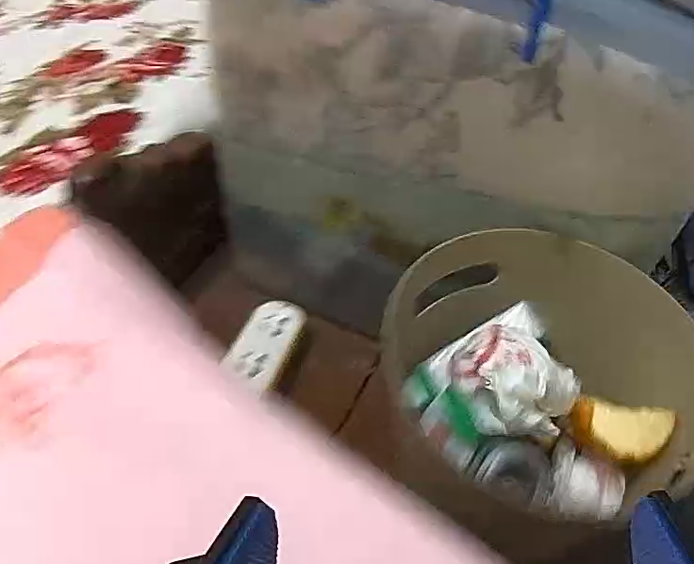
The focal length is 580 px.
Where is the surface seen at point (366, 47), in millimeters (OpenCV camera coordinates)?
(8, -159, 372)

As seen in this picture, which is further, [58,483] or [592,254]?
[592,254]

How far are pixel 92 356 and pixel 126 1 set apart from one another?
858 millimetres

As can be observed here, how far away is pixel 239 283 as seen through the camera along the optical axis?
0.63 m

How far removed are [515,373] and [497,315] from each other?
0.363ft

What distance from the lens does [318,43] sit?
38.8cm

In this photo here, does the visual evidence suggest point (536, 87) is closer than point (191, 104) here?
Yes

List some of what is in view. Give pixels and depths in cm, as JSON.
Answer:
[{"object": "beige trash bin", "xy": [555, 379], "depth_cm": 31.4}]

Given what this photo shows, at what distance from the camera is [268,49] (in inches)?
16.23

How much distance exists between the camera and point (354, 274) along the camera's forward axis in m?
0.53

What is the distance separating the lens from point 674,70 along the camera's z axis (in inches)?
10.83

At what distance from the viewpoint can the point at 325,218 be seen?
0.50 m

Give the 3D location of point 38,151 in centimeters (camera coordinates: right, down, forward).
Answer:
(-33.0, -14.5, 54.2)

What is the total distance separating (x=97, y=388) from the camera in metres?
0.27

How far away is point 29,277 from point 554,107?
34.2 cm

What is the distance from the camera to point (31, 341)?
0.955 feet

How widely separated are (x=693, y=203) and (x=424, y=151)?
19.5 centimetres

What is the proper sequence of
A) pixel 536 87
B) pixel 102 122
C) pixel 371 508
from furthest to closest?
1. pixel 102 122
2. pixel 536 87
3. pixel 371 508
